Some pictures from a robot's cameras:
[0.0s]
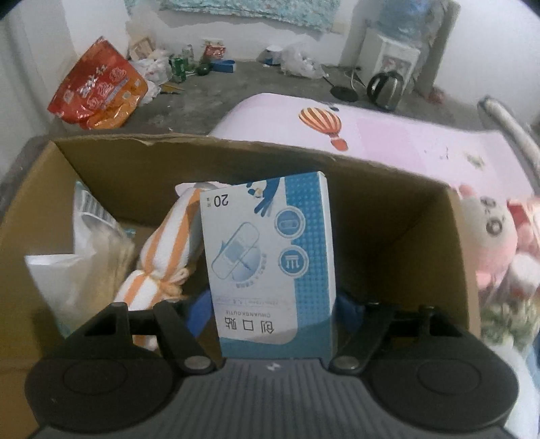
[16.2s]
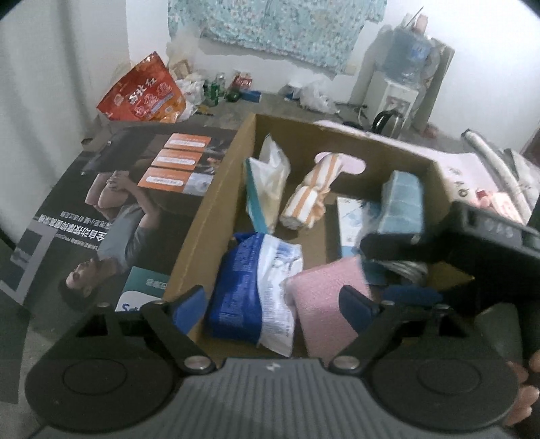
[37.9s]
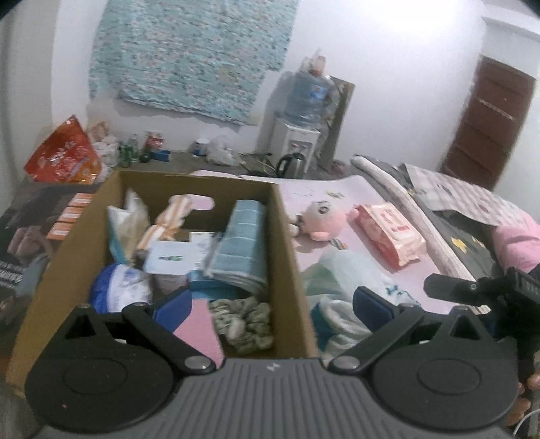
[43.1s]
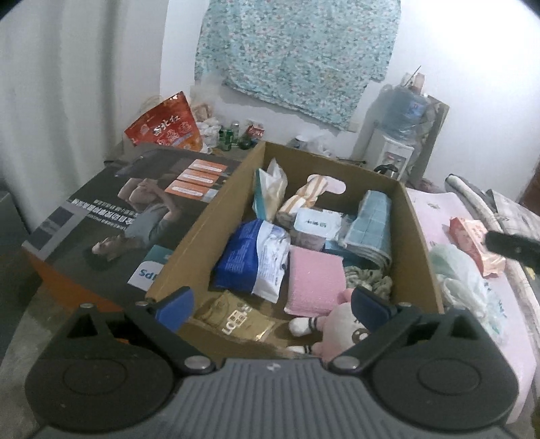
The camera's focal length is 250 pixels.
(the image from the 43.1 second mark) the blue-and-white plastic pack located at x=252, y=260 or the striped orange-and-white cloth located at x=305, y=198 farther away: striped orange-and-white cloth
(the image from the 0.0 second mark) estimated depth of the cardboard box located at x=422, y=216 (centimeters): 14.1
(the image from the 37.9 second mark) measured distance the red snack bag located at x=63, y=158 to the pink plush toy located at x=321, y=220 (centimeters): 130.7
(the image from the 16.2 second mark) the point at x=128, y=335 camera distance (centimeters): 7.9
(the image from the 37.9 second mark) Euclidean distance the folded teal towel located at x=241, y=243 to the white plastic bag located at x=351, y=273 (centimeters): 15.7
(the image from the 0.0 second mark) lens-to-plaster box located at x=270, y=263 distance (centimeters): 12.1
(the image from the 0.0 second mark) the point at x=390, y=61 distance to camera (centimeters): 103.6
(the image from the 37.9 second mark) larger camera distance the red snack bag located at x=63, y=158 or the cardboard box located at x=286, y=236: red snack bag
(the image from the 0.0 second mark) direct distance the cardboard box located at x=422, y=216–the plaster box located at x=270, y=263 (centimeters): 10.2
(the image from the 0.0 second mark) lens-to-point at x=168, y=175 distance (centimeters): 15.7
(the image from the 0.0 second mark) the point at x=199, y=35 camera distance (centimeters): 110.1
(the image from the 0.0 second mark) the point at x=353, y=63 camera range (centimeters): 127.5
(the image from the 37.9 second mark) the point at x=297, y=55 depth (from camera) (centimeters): 145.6
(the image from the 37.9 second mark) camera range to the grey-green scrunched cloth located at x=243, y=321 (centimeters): 30.1
